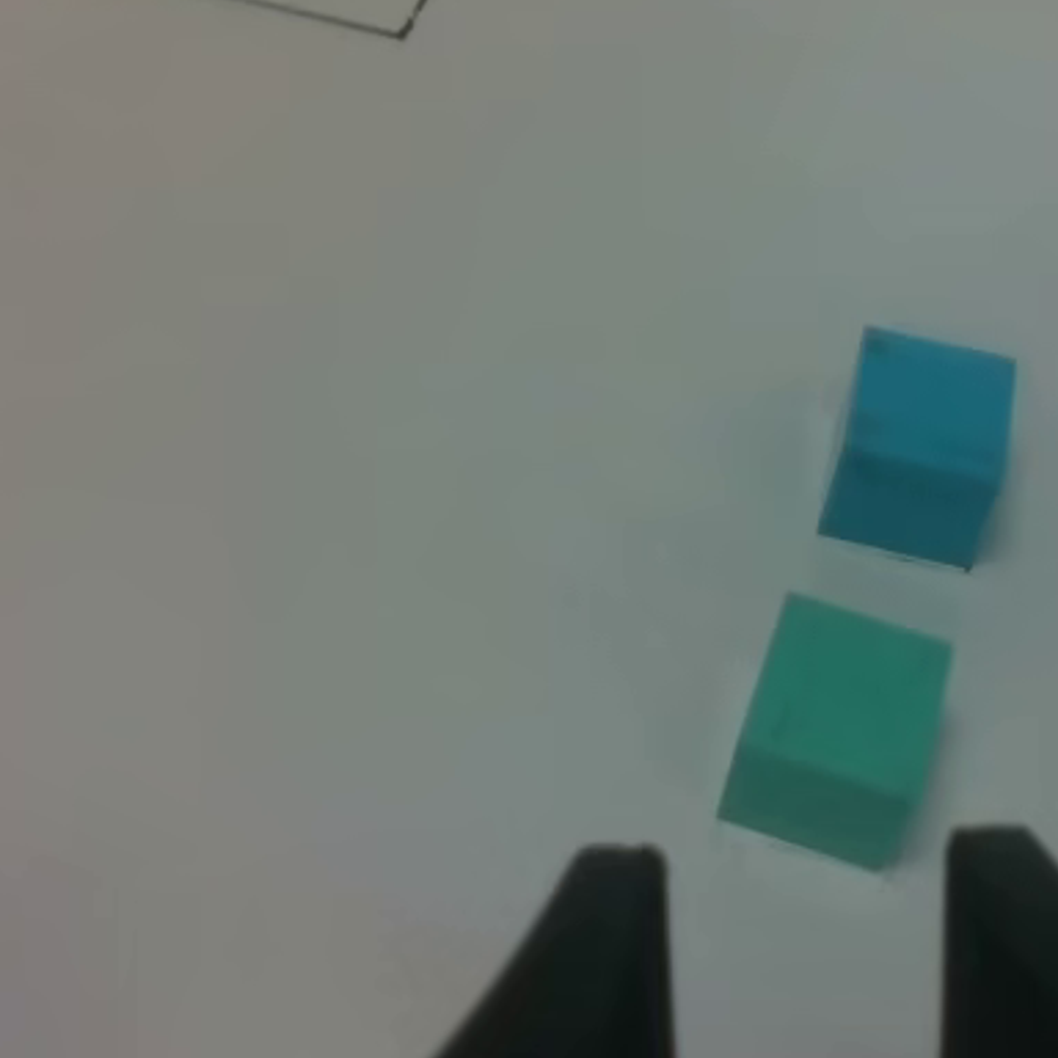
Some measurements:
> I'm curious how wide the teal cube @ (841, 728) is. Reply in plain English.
It's about 42 mm across.
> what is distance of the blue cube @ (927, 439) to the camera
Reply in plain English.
The blue cube @ (927, 439) sits about 407 mm away.
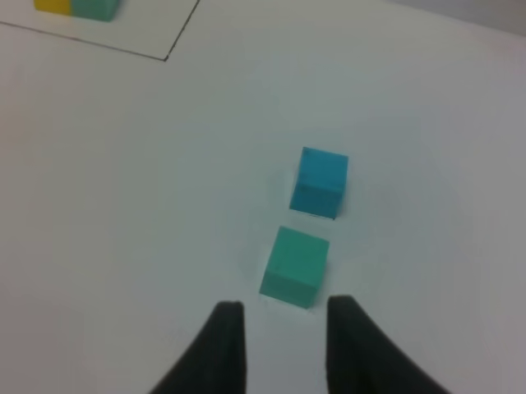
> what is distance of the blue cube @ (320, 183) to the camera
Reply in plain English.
The blue cube @ (320, 183) sits about 405 mm away.
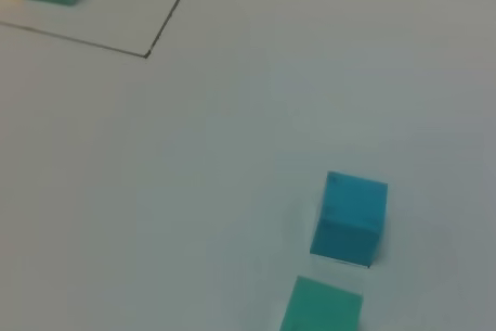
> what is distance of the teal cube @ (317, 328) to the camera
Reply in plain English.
The teal cube @ (317, 328) sits about 358 mm away.
